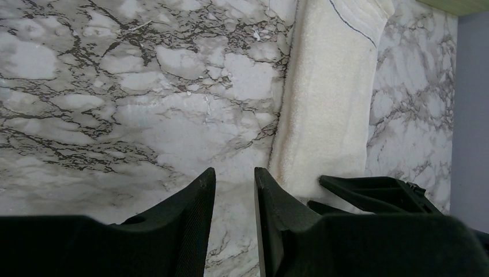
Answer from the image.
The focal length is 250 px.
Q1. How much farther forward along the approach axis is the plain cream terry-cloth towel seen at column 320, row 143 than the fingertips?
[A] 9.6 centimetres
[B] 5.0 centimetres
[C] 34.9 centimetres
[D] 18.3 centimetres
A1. A

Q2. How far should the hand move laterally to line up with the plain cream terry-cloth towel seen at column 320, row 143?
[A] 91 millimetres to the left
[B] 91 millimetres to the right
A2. B

